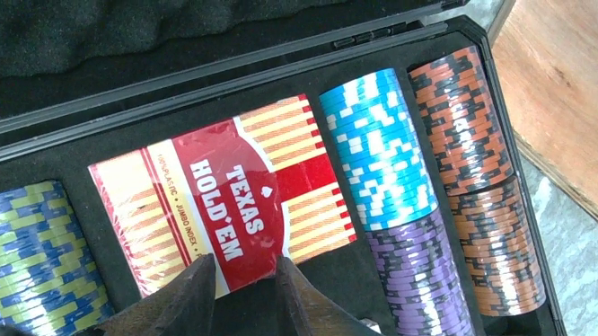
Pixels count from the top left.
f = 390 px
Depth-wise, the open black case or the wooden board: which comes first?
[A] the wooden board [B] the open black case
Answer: B
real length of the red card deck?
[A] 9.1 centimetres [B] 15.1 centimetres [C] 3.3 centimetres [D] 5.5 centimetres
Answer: A
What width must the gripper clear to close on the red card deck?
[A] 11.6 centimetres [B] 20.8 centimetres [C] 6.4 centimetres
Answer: C
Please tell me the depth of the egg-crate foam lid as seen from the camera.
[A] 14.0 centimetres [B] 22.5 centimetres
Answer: A
